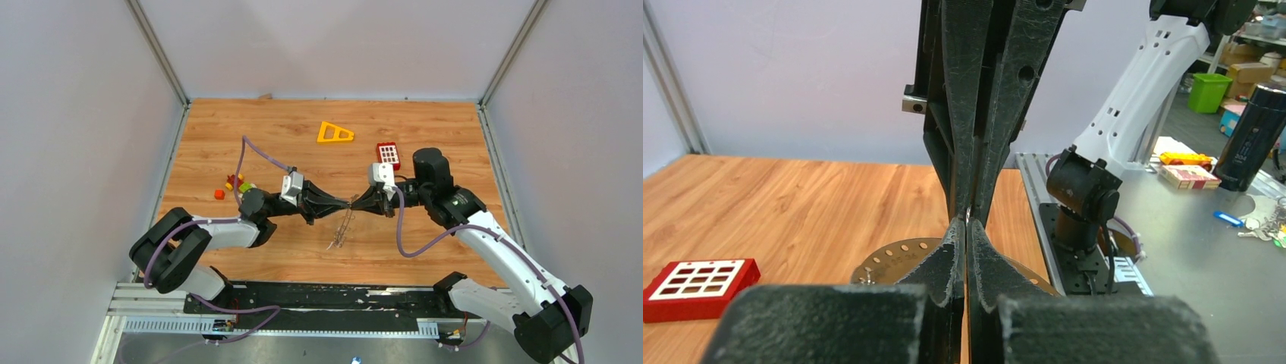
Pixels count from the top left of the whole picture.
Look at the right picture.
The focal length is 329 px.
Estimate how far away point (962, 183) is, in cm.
15.2
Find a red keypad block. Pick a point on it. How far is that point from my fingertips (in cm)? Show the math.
Where the fingertips would meet: pixel (967, 223), depth ≈ 14.9 cm
Red keypad block: pixel (696, 287), depth ≈ 36.5 cm
Forward = object depth - fingertip depth = 36.5 - 14.9 = 21.6 cm
Right of the fingertips ≈ -30.7 cm
Down from the fingertips ≈ 9.7 cm
Distance = √(forward² + right² + down²) = √(21.6² + (-30.7)² + 9.7²) = 38.8 cm
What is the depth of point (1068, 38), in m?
0.65
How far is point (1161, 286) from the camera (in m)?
0.45
